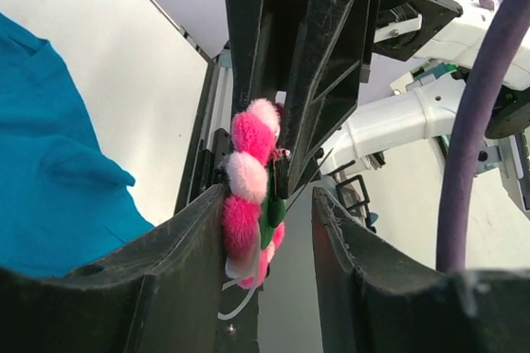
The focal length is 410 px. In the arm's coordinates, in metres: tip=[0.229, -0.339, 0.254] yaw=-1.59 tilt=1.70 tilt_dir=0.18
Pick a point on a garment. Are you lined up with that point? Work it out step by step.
Garment: pixel (6, 189)
Spot straight below the gripper: (269, 193)
Offset right in the picture ≈ -0.026 m
Offset up in the picture ≈ 0.112 m
Picture right, in the arm's axes = (cos(yaw), sin(yaw)) = (cos(-1.59), sin(-1.59)) = (-0.019, -1.000)
Picture up, in the arm's axes = (-sin(yaw), cos(yaw)) = (1.000, -0.019)
Move = offset right × picture right + offset up × picture up = -0.026 × (-0.019, -1.000) + 0.112 × (1.000, -0.019) = (0.112, 0.024) m
Target = tip + move = (0.229, -0.339) + (0.112, 0.024) = (0.341, -0.315) m
Length of the move = √(0.112² + 0.024²) = 0.115 m
Lined up (within 0.02 m)? 0.115 ≥ 0.02, so no
